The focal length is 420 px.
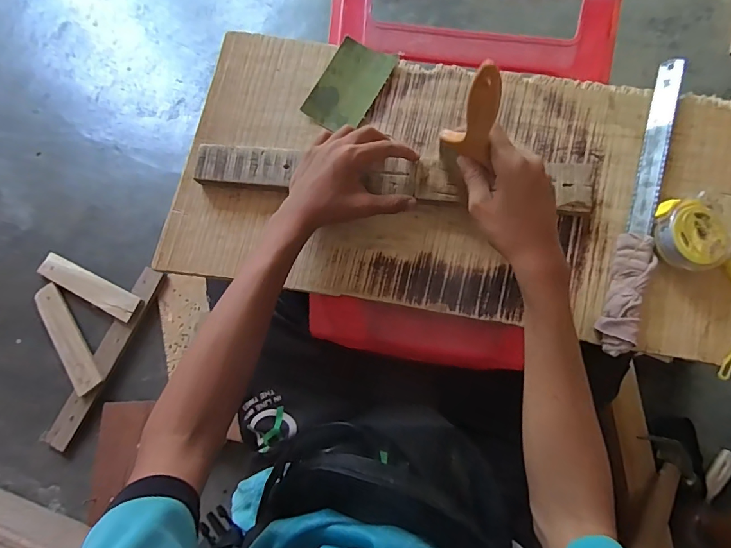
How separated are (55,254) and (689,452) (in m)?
1.047

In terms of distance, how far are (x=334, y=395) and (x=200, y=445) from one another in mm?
221

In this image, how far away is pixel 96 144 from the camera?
82.1cm

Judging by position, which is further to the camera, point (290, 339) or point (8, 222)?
point (8, 222)

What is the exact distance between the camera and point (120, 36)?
93.2 cm

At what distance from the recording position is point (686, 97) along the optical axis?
1.453 feet

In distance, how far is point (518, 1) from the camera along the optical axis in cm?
93.2

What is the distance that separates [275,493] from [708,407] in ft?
2.220

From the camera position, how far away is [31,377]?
0.695 meters

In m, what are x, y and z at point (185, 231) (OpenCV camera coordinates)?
(-0.191, -0.045, 0.450)

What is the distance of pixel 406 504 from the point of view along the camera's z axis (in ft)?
1.202

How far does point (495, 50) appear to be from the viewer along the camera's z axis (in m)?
0.482

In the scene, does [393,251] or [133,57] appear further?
[133,57]

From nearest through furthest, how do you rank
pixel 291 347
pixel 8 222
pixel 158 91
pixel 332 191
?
pixel 332 191
pixel 291 347
pixel 8 222
pixel 158 91

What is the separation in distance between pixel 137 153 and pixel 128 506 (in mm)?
765

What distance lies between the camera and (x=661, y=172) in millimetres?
416

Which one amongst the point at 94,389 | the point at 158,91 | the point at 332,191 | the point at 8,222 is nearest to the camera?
the point at 332,191

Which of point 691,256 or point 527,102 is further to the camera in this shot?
point 527,102

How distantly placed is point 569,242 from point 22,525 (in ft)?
2.576

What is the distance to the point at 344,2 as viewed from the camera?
0.507 meters

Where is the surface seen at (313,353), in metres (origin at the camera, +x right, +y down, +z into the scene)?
(-0.064, 0.097, 0.514)

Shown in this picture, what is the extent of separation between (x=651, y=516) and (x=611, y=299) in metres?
0.353

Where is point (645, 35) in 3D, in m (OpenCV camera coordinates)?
(0.588, -0.501, 0.886)
